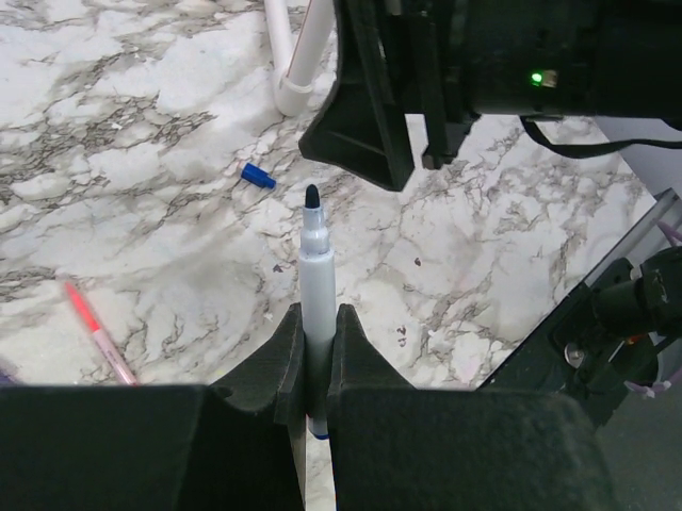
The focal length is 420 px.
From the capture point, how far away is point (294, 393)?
79 millimetres

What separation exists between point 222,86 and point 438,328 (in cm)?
33.8

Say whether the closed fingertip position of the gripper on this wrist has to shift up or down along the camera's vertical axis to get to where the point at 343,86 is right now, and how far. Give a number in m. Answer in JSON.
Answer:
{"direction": "up", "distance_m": 0.103}

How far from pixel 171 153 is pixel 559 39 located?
1.113 ft

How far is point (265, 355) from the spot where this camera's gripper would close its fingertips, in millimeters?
54

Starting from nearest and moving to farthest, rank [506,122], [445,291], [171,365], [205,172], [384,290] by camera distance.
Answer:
[171,365] → [205,172] → [384,290] → [445,291] → [506,122]

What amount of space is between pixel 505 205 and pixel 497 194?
0.018 m

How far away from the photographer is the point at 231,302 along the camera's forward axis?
364mm

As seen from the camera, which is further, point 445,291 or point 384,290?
point 445,291

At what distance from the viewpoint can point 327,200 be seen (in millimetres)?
434

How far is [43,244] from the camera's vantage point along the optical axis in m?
0.326

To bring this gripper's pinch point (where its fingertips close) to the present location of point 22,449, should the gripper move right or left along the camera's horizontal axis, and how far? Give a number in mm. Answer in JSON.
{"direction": "left", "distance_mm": 17}

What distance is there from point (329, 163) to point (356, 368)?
0.613 feet

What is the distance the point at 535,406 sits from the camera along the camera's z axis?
3.3 cm

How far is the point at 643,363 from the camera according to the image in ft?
1.686

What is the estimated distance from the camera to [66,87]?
0.374 metres

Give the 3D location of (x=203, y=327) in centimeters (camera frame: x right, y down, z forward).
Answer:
(-11.8, 5.6, 34.8)

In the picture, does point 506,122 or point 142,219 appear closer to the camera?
point 142,219

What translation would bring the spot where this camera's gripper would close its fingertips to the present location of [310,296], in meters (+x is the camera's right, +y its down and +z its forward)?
(-0.002, -0.010, -0.045)

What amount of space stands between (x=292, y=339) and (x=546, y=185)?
0.558m

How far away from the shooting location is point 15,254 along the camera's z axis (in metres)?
0.316

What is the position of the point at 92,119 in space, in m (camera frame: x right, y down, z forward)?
(-0.228, -0.127, 0.373)

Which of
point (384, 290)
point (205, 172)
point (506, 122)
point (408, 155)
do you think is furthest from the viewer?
point (506, 122)

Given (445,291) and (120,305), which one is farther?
(445,291)

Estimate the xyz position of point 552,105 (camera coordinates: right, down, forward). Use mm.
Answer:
(86, -64, 170)

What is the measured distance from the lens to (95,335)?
311 mm

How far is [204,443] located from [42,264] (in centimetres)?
35.7
